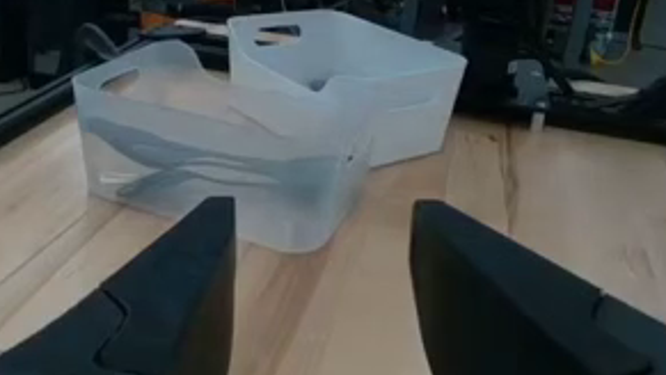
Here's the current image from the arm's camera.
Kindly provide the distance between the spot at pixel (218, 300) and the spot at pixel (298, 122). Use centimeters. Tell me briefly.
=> About 50.0 centimeters apart.
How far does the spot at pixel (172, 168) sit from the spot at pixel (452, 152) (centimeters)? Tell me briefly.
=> Approximately 26.6 centimeters.
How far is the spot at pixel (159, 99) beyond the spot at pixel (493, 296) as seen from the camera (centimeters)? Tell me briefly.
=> Estimated 47.4 centimeters.
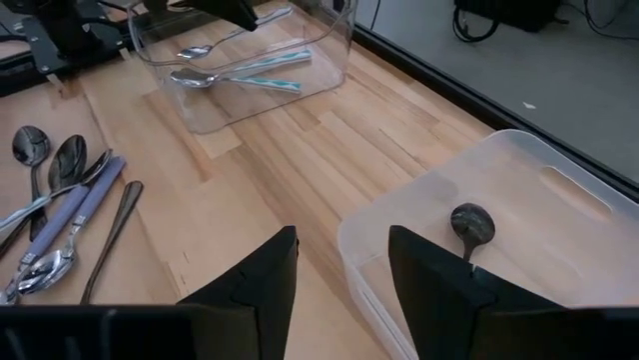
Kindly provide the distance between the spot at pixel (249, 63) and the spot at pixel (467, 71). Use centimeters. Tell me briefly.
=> About 171.2 centimeters apart.
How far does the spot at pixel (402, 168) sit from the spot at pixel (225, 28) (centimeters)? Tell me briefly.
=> Approximately 42.0 centimeters.
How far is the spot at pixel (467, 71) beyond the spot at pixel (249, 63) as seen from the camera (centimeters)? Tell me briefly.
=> Estimated 134.7 centimeters.
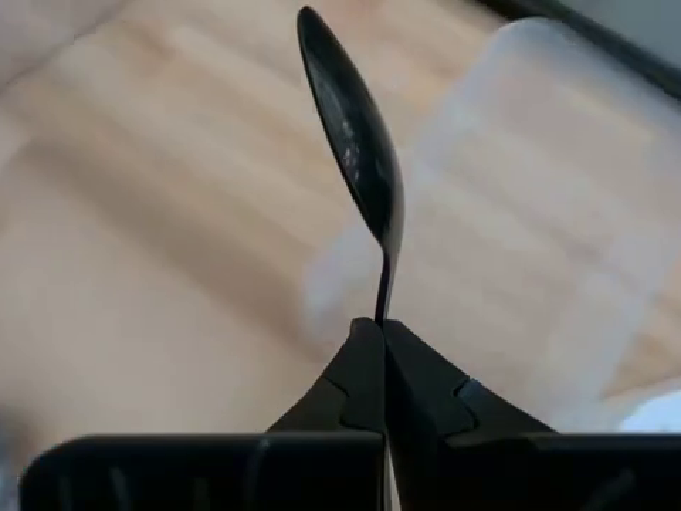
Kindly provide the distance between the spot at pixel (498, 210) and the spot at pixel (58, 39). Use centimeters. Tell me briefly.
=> About 30.6 centimeters apart.
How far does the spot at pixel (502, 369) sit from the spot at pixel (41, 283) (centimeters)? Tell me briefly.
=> Approximately 26.7 centimeters.
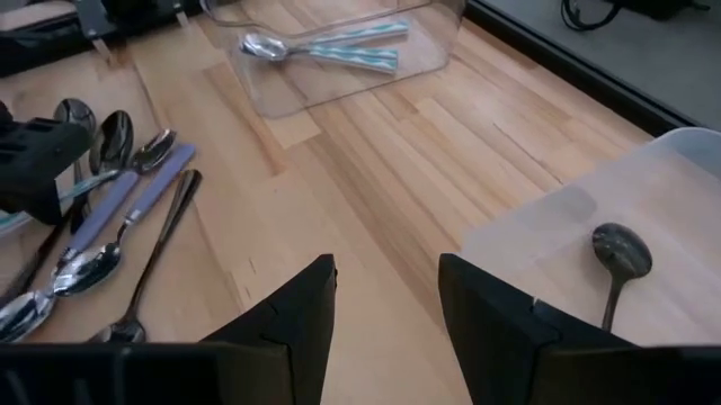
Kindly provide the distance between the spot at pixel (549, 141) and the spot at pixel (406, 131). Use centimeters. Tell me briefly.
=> About 13.5 centimeters apart.
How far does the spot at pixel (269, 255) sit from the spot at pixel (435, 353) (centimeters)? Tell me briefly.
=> Approximately 14.2 centimeters.
